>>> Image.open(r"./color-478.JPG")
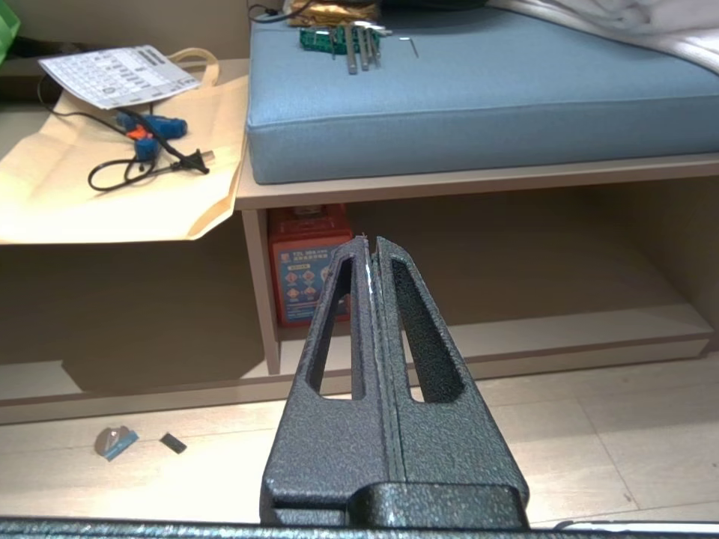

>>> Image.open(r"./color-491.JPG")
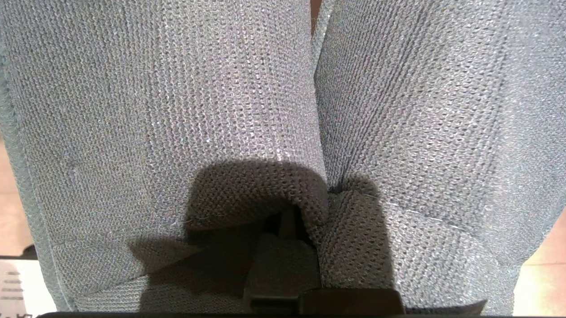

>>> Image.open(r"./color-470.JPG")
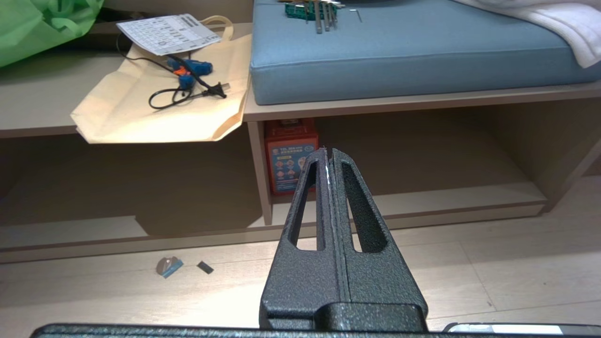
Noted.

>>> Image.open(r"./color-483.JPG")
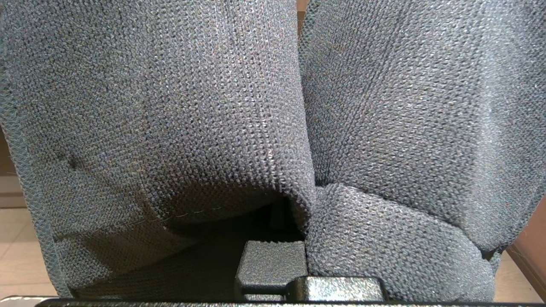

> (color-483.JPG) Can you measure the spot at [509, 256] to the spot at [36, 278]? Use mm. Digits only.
1338
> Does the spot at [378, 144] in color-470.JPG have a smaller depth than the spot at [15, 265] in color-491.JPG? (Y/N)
N
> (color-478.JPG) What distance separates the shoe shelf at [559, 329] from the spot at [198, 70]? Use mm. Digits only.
808
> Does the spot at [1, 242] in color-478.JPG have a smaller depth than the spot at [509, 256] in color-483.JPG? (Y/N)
Y
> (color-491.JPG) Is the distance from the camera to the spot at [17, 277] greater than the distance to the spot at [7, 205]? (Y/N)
N
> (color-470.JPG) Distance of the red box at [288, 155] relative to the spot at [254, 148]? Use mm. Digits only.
174
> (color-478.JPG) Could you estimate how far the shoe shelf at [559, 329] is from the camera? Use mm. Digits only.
905
